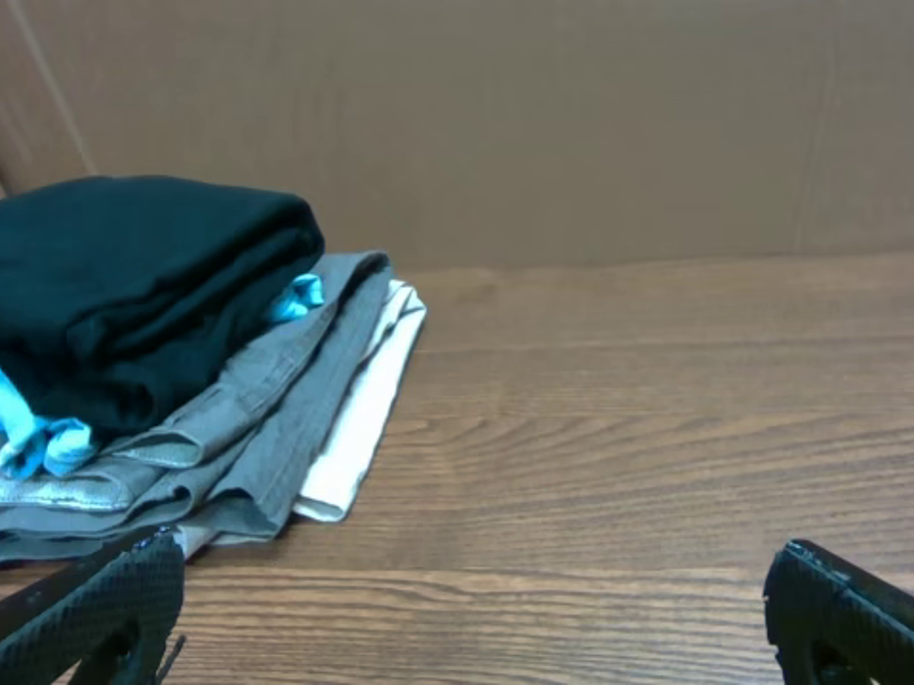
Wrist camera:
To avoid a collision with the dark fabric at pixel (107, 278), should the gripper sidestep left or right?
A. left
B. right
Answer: B
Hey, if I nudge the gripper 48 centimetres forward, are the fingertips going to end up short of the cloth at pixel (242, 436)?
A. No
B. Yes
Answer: A
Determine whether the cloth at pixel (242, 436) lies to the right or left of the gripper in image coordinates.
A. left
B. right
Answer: A
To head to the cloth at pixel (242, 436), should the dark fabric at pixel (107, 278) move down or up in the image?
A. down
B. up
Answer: A
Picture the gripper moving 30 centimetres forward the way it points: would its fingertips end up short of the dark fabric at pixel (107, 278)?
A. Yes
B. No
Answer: B
